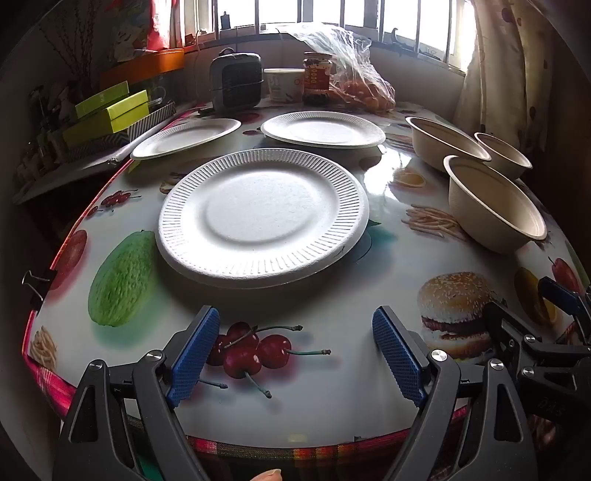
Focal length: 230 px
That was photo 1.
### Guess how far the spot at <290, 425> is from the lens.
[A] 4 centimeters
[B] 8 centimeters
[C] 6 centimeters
[B] 8 centimeters

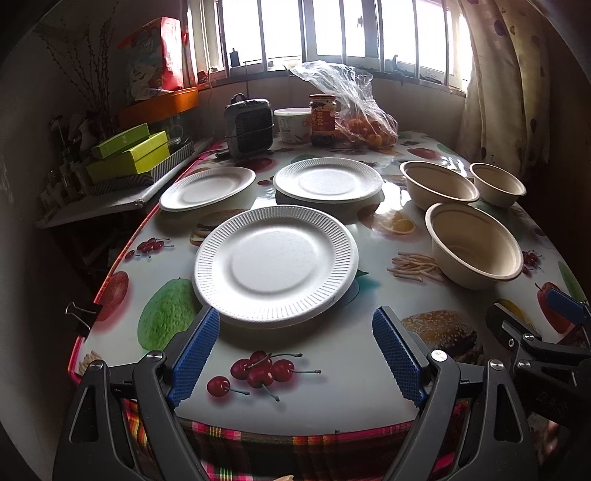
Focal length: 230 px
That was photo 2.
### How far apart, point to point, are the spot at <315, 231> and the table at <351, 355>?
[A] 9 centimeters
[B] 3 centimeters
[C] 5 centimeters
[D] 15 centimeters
[D] 15 centimeters

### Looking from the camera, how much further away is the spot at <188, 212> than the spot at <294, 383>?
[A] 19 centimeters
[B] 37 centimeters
[A] 19 centimeters

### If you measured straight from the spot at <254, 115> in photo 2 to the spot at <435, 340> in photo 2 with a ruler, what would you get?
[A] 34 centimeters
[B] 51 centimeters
[B] 51 centimeters

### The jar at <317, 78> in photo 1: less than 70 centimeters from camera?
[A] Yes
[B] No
[A] Yes

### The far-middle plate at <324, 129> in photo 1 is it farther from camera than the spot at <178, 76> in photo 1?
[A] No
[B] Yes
[A] No

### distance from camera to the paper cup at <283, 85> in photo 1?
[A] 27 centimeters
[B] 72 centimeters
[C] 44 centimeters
[C] 44 centimeters

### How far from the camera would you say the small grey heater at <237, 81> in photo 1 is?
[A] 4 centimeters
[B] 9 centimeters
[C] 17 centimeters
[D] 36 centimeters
[D] 36 centimeters

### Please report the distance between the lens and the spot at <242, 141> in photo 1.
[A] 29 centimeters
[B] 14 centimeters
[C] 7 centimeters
[A] 29 centimeters

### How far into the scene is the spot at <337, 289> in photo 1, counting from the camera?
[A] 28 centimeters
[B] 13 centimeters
[B] 13 centimeters

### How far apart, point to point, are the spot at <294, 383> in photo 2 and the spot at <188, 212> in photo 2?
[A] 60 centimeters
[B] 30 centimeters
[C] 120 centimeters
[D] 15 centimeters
[B] 30 centimeters

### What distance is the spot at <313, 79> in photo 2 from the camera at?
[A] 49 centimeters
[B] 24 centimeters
[A] 49 centimeters

